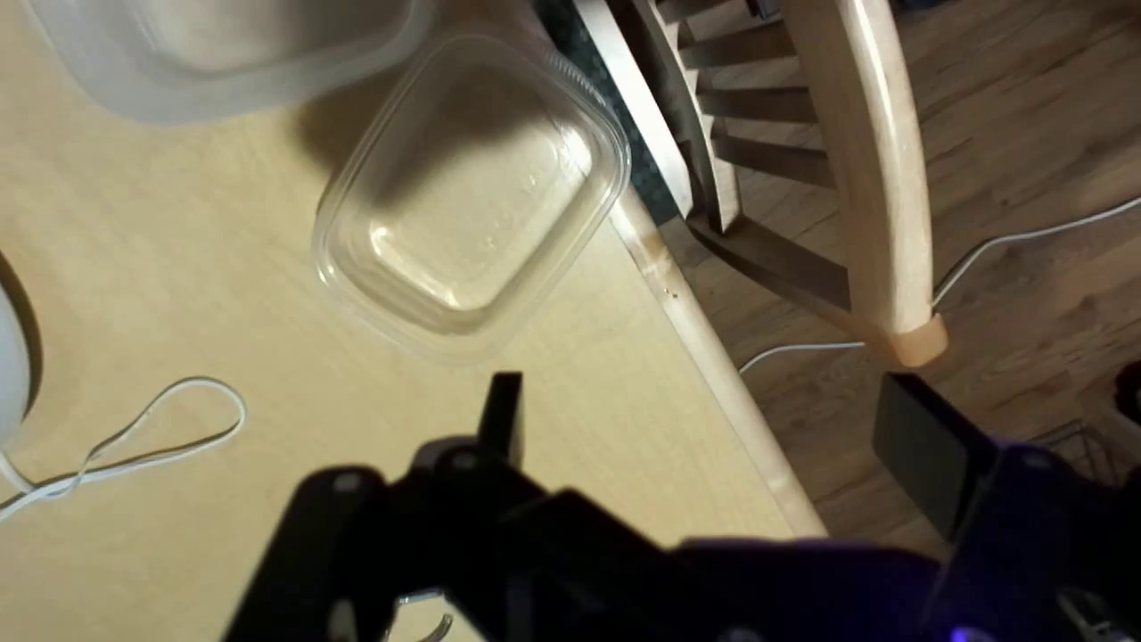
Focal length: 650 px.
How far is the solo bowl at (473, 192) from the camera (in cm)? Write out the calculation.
Physical size: about 16.9 cm
Edge pixels: (370, 123), (572, 262)
Size in the image = sqrt((572 - 370)^2 + (262 - 123)^2) = 245 px
Distance = focal length * physical size / size in the image = 650 * 16.9 / 245 = 44.8 cm
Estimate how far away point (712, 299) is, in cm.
131.4
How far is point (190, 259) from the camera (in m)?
0.485
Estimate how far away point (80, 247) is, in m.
0.478
